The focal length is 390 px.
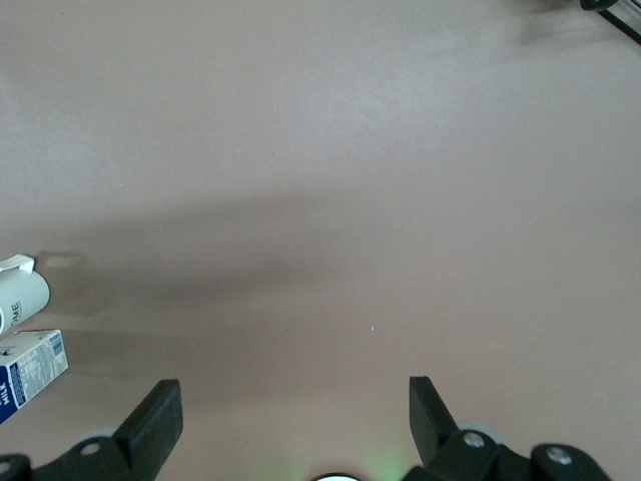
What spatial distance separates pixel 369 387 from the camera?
647 millimetres

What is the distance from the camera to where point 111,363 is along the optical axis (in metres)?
0.640

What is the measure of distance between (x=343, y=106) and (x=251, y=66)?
0.135 meters

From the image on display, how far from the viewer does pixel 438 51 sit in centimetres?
51.7

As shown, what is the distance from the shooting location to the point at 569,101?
1.743 feet

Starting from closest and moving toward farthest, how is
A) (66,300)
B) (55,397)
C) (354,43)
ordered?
(354,43), (66,300), (55,397)

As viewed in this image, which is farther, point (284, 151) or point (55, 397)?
point (55, 397)

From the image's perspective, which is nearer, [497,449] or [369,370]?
[497,449]

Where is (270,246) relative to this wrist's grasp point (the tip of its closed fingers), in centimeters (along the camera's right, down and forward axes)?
(-6.8, -5.4, 42.3)

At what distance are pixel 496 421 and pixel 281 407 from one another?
37.0cm

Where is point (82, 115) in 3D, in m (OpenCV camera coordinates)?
(-0.339, -0.178, 0.541)

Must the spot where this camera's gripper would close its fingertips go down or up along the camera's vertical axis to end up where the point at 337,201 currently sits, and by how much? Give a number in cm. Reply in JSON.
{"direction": "up", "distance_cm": 11.8}

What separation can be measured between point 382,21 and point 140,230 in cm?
45.4

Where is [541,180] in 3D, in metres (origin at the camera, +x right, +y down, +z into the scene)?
(0.317, -0.089, 0.559)

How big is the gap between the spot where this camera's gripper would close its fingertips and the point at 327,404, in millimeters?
538

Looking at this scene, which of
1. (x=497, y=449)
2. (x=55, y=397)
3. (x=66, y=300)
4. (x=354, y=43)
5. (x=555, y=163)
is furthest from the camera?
(x=55, y=397)

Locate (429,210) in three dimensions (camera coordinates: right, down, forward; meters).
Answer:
(0.156, -0.046, 0.572)

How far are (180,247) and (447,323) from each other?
17.03 inches

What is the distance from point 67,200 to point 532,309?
2.402 ft

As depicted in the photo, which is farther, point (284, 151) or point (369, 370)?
point (369, 370)

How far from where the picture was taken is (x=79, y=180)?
56.4cm

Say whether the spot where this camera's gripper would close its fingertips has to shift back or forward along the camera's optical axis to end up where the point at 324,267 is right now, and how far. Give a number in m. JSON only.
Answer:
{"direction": "forward", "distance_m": 0.431}

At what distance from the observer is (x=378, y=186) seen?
56.3cm

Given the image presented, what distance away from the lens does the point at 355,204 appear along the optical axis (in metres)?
0.570

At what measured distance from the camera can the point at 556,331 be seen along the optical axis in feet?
2.031

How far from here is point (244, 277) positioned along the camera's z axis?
600mm

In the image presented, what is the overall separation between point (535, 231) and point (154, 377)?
2.135 ft
